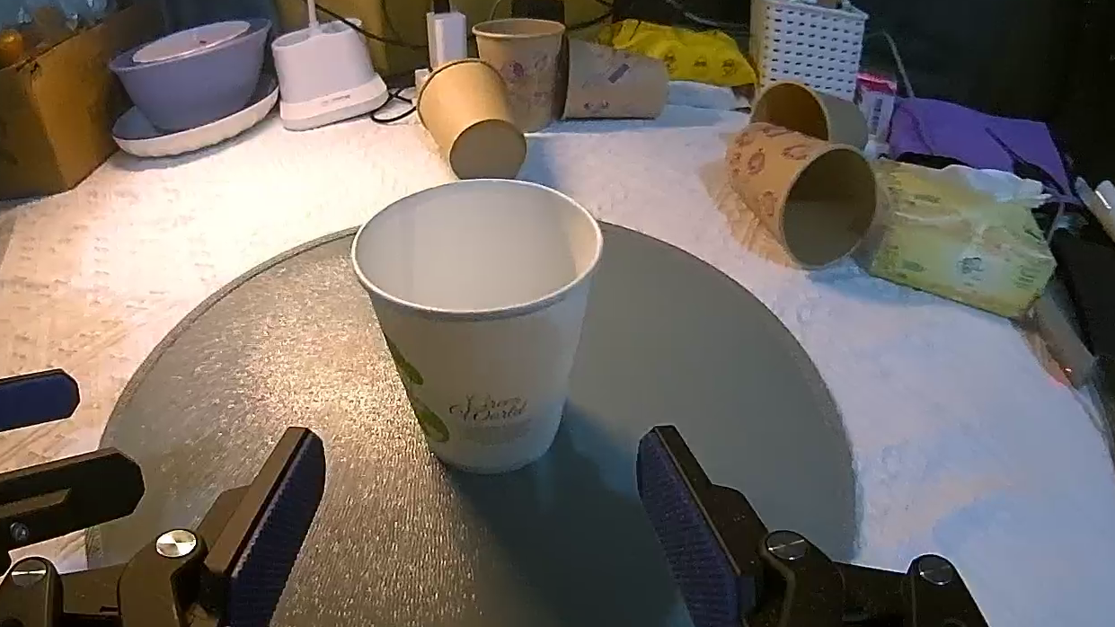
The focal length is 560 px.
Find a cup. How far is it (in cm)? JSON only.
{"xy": [480, 329], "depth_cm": 13.7}
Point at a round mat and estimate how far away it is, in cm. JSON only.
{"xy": [713, 401], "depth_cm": 20.6}
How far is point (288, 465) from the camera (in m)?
0.10
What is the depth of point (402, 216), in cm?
17.8
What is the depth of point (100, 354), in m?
0.25
